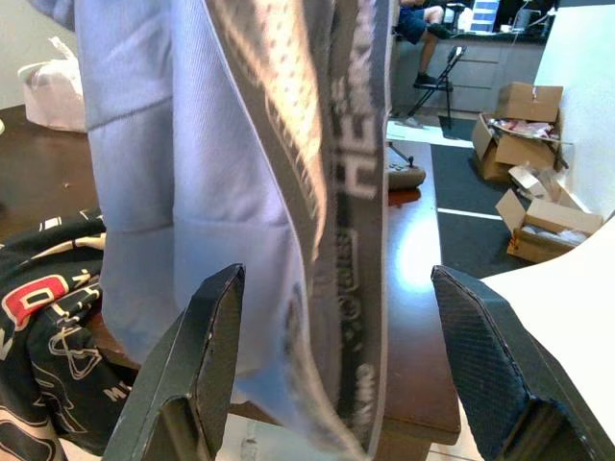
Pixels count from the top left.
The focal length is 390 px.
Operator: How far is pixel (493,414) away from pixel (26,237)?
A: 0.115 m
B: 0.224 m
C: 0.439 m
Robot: C: 0.439 m
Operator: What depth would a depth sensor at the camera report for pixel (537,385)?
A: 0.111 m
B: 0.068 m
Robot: B: 0.068 m
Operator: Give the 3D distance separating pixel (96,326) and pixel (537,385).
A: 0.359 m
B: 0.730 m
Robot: A: 0.359 m
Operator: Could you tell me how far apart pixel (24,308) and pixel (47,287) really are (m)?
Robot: 0.027 m
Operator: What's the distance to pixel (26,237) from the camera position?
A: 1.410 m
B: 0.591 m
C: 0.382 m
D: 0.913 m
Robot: C: 0.382 m
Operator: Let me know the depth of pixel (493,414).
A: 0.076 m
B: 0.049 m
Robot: A: 0.076 m
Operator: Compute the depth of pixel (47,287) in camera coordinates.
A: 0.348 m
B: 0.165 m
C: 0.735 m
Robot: A: 0.348 m
